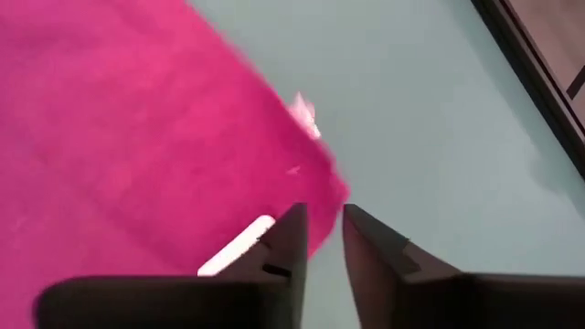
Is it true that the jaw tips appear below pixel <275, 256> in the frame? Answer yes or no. no
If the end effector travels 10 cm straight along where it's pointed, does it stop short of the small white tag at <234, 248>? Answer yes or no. no
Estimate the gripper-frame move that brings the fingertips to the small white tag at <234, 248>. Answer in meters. left by 0.046 m, down by 0.048 m, forward by 0.047 m
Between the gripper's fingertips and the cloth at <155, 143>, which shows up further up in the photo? the cloth at <155, 143>
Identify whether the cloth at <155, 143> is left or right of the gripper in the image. left
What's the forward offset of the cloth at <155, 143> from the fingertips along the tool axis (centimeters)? 6.2 cm
